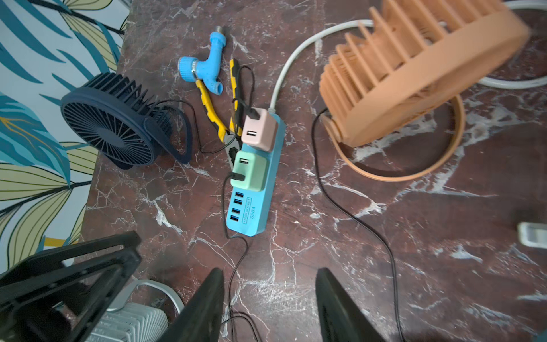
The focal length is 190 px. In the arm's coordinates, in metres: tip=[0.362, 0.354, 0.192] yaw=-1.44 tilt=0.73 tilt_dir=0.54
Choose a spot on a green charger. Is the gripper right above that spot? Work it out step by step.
Green charger: pixel (249, 164)
Going straight down, the gripper lands at: (314, 235)
Offset right in the image ≈ -0.059 m
Offset up in the image ≈ 0.077 m
Image right, in the arm's axes = (cos(yaw), sin(yaw)) = (cos(-1.44), sin(-1.44)) = (0.130, -0.991)
Image up, in the arm's axes = (-sin(yaw), cos(yaw)) = (0.991, 0.130)
Move = offset right · image right + offset up · image up = -0.059 · (0.130, -0.991) + 0.077 · (0.991, 0.130) = (0.069, 0.068) m
New position = tip + move = (0.362, 0.354) + (0.069, 0.068) = (0.431, 0.422) m
Length of the move = √(0.069² + 0.068²) = 0.097 m
Lined up (within 0.02 m)? 0.097 ≥ 0.02, so no
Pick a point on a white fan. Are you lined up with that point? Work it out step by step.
White fan: pixel (132, 322)
Going straight down, the gripper lands at: (314, 235)
Offset right in the image ≈ -0.223 m
Offset up in the image ≈ -0.102 m
Image right, in the arm's axes = (cos(yaw), sin(yaw)) = (cos(-1.44), sin(-1.44)) = (0.130, -0.991)
Image up, in the arm's axes = (-sin(yaw), cos(yaw)) = (0.991, 0.130)
Move = offset right · image right + offset up · image up = -0.223 · (0.130, -0.991) + (-0.102) · (0.991, 0.130) = (-0.130, 0.208) m
New position = tip + move = (0.362, 0.354) + (-0.130, 0.208) = (0.232, 0.562) m
Length of the move = √((-0.130)² + 0.208²) = 0.245 m
Lined up (within 0.02 m)? 0.245 ≥ 0.02, so no
